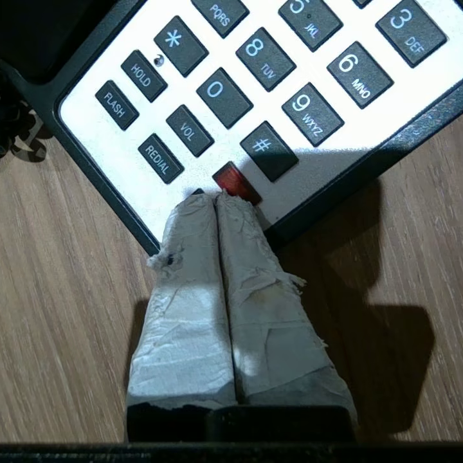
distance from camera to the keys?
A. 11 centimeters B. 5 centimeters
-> A
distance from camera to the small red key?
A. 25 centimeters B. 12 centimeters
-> B
